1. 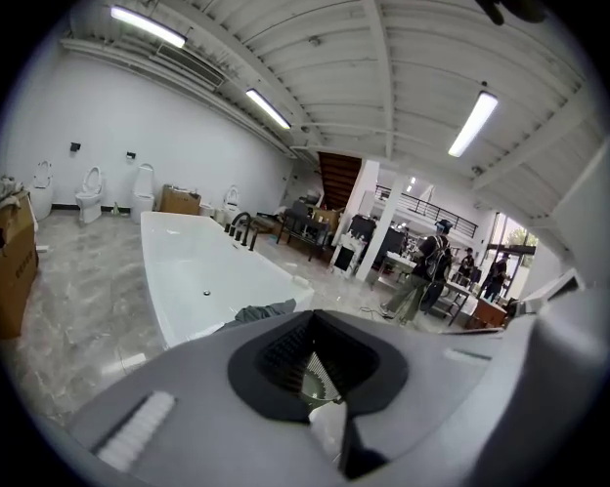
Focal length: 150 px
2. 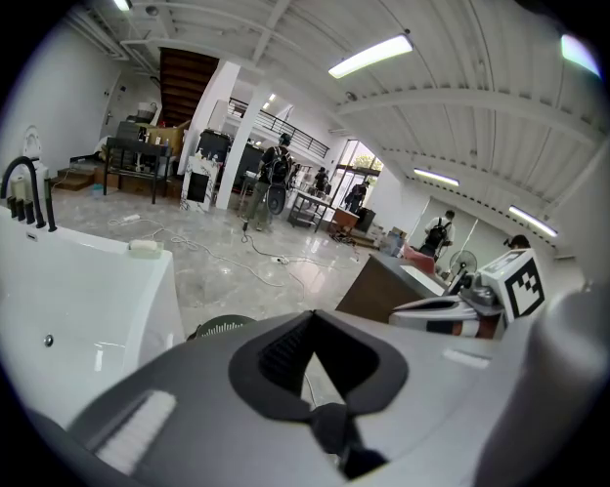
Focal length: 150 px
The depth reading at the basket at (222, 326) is 1.9 ft.
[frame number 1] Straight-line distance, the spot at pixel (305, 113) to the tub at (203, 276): 10.3 ft.
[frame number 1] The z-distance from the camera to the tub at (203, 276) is 3.9 ft.
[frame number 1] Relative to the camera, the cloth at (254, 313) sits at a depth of 1.5 ft.
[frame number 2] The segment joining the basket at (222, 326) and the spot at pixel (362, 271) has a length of 2.4 ft.
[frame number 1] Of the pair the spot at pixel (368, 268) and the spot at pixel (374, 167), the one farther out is the spot at pixel (374, 167).
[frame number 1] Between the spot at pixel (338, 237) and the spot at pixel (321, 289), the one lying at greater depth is the spot at pixel (338, 237).
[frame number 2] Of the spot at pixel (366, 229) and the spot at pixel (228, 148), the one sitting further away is the spot at pixel (366, 229).
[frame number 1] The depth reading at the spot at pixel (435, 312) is 7.1 ft.
